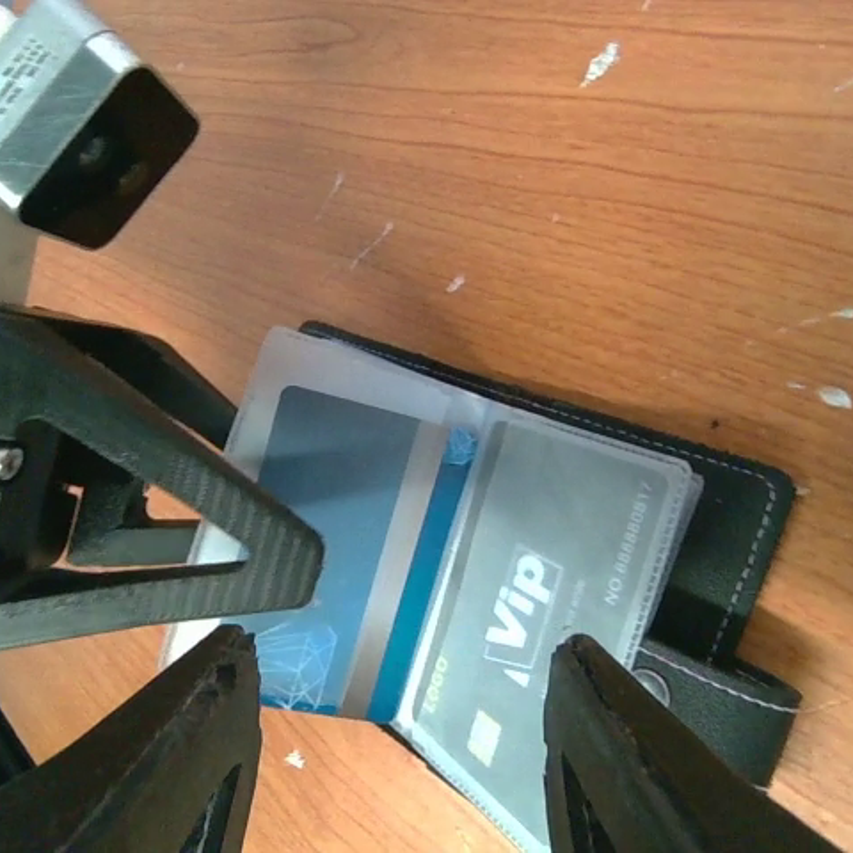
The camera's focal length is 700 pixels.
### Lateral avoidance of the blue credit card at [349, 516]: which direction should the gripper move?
right

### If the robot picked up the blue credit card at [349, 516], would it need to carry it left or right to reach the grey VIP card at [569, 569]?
right

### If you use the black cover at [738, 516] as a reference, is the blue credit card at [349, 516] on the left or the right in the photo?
left

